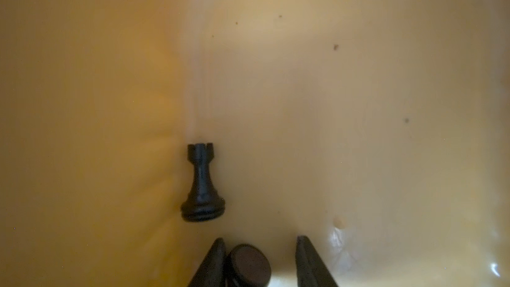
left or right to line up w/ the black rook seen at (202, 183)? left
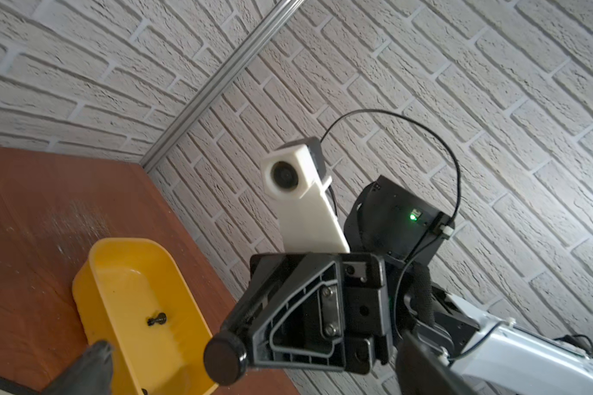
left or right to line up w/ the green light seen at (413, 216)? right
